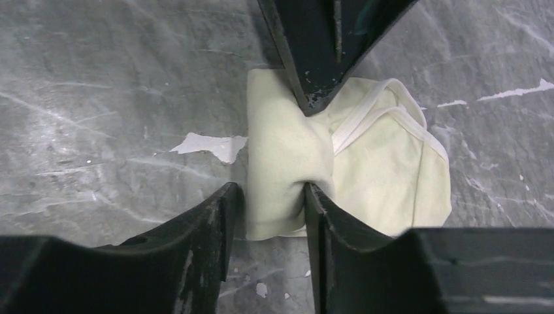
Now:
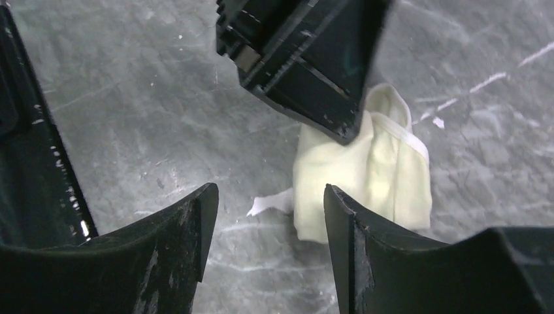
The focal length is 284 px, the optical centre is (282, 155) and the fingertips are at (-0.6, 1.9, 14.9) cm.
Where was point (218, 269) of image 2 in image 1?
[105, 211]
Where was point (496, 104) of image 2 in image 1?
[453, 126]
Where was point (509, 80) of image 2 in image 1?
[467, 109]
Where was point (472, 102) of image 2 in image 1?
[436, 117]
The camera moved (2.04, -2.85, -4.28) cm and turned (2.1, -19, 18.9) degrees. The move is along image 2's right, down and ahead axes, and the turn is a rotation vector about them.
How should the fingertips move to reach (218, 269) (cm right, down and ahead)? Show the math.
Match in image 1: (105, 211)
Lens distortion: small
With the camera's turn undone = (105, 211) rotated by (-2.1, 19, -18.9) degrees = (239, 249)
Shift in x = 239 − 218 = 21 px
Pixels from centre = 239 − 282 = -43 px
Depth = (focal length × move right − pixels from centre × move ahead) ÷ shift = (284 × 2.04 − (-43) × (-4.28)) ÷ 21 = (579.36 − 184.04) ÷ 21 = 395.32 ÷ 21 = 18.8 cm
Right of the camera = (x − centre x) × depth ÷ focal length = (218 − 282) × 18.8 ÷ 284 = -4.2 cm
Down from the camera = (y − centre y) × depth ÷ focal length = (269 − 155) × 18.8 ÷ 284 = 7.5 cm
From the fingertips = (right, down, depth) − fingertips = (-4.2, 7.5, 18.8) − (-0.6, 1.9, 14.9) = (-3.6, 5.6, 3.9) cm
Is that point where the fingertips would close? no
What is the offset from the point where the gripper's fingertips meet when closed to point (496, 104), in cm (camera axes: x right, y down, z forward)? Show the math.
Match in image 1: (453, 126)
Lens distortion: small
With the camera's turn undone = (453, 126) rotated by (-2.1, 19, -18.9) degrees = (590, 40)
Shift in x = 590 − 496 = 94 px
Pixels from centre = 590 − 282 = 308 px
Depth = (focal length × move right − pixels from centre × move ahead) ÷ shift = (284 × 2.04 − 308 × (-4.28)) ÷ 94 = (579.36 − (-1318.24)) ÷ 94 = 1897.6 ÷ 94 = 20.2 cm
Right of the camera ≈ 15.5 cm
Down from the camera ≈ -3.7 cm
From the fingertips = (right, down, depth) − fingertips = (15.5, -3.7, 20.2) − (-0.6, 1.9, 14.9) = (16.1, -5.6, 5.3) cm
Is that point where the fingertips would close? no
